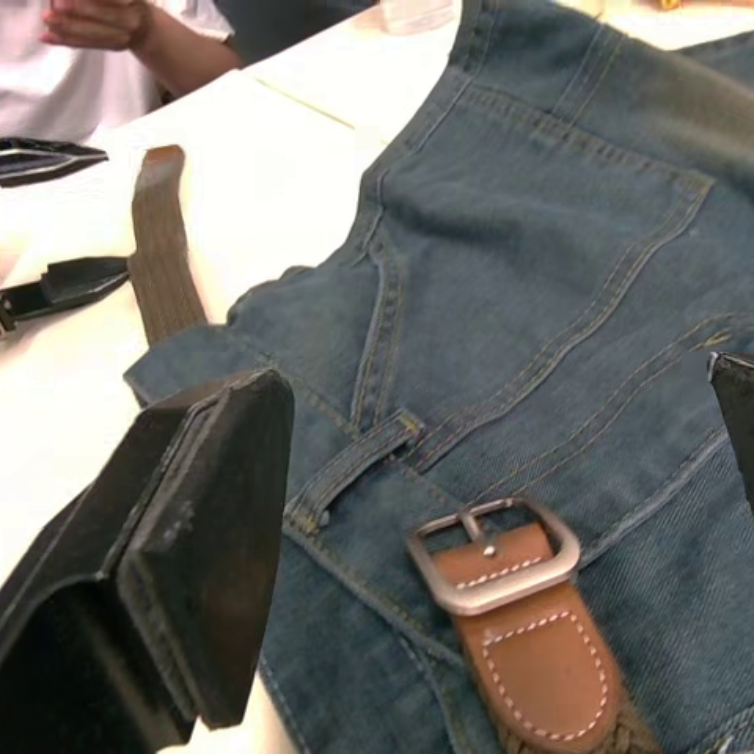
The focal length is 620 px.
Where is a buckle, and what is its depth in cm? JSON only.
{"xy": [472, 600], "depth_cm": 15.4}
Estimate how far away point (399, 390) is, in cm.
24.2
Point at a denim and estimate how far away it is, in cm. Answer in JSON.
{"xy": [600, 208], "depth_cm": 29.4}
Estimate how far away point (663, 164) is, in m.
0.30
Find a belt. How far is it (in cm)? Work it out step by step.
Position in the image: (547, 676)
Edges: (471, 667), (590, 619)
Span in the image = √((590 − 471)² + (667 − 619)²) = 128 px
Actual span ≈ 3.2 cm
Distance from the camera = focal length × actual span / span in the image = 620 × 3.2 / 128 = 15.5 cm
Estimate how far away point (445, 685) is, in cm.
16.1
